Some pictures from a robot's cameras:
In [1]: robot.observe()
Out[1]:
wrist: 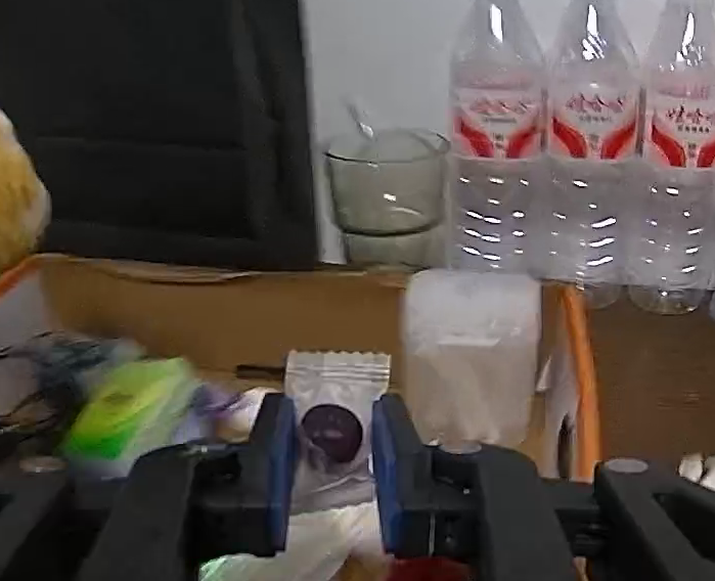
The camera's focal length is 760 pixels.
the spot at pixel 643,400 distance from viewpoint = 414 millimetres.
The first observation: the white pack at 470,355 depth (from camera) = 352 millimetres.
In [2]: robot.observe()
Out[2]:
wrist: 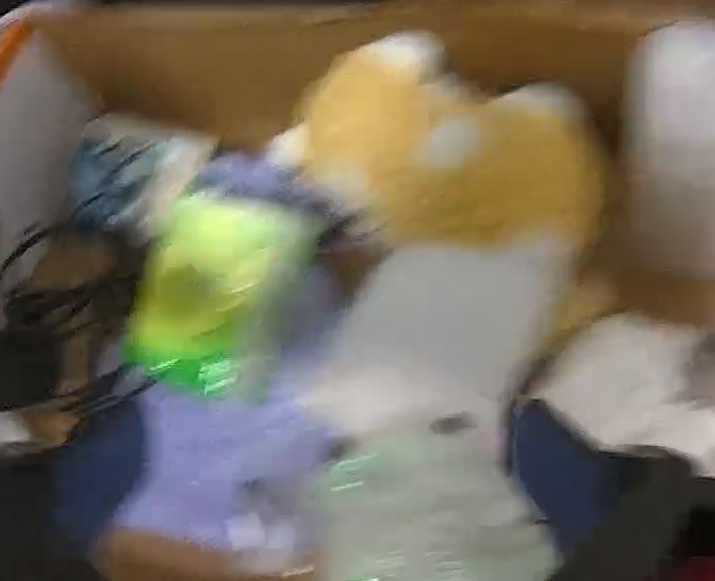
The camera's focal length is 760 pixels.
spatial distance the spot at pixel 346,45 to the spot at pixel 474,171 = 77 millimetres.
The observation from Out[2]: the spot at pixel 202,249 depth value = 249 millimetres.
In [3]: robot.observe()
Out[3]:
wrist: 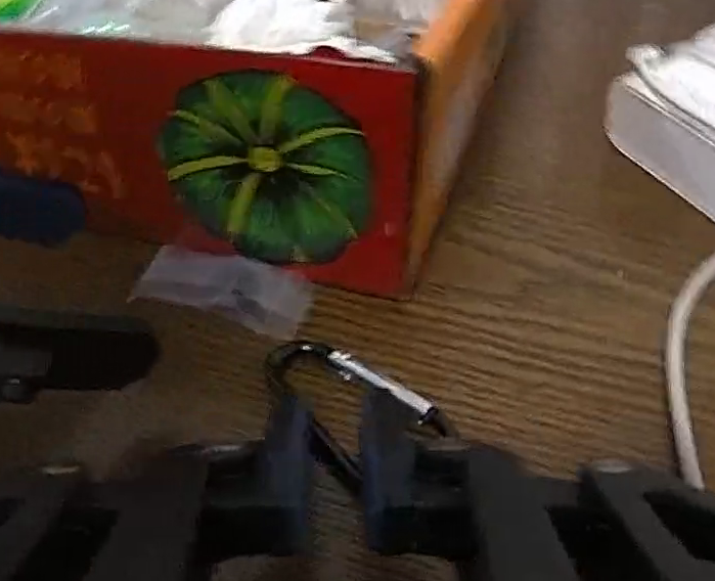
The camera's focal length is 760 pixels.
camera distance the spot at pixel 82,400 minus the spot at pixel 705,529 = 104 millimetres.
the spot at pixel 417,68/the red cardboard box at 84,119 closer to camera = The spot at pixel 417,68.
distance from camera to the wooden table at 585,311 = 203 millimetres.
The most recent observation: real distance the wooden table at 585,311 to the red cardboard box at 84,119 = 146 millimetres.
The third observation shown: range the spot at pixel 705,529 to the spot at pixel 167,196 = 166 millimetres.
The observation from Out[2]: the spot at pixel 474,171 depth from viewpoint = 213 millimetres.
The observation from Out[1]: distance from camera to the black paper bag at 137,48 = 449 millimetres.
